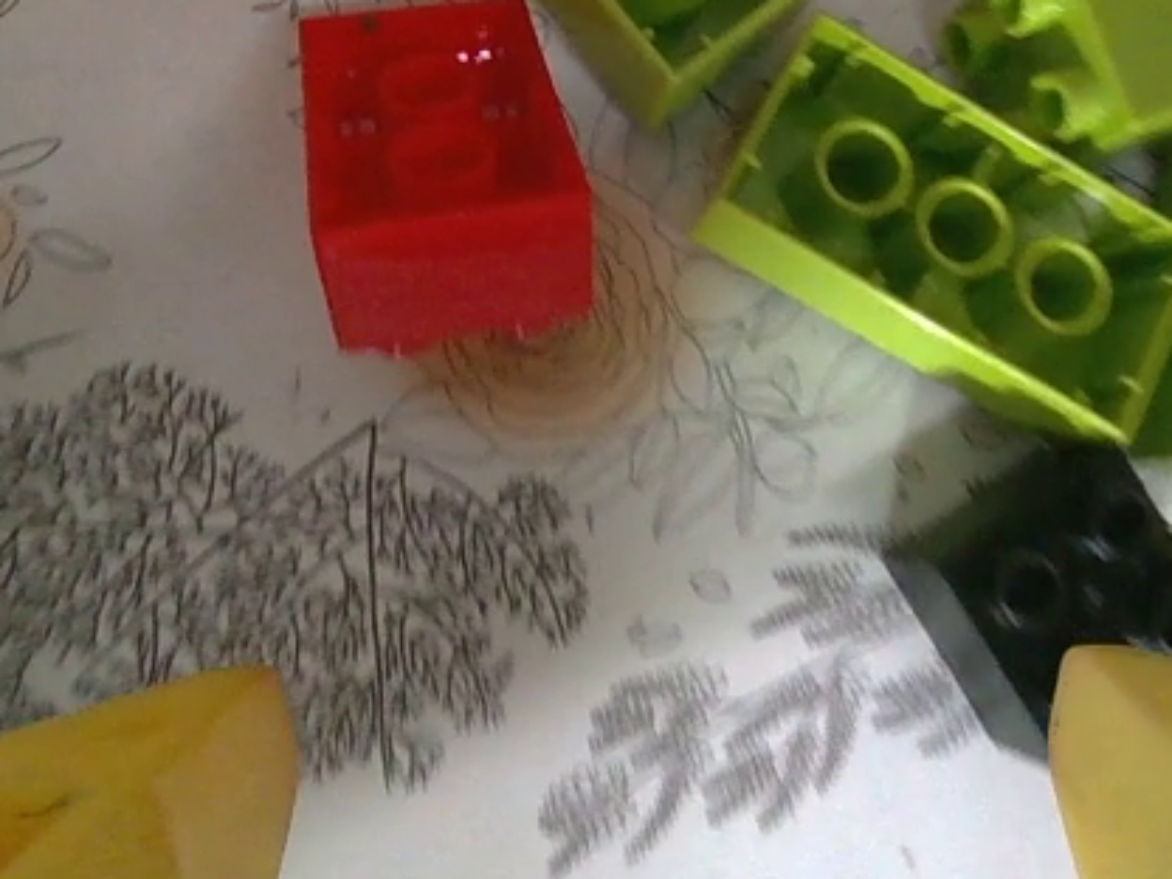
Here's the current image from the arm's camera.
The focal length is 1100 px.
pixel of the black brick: <1060, 593>
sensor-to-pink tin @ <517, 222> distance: not found
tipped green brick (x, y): <1122, 29>
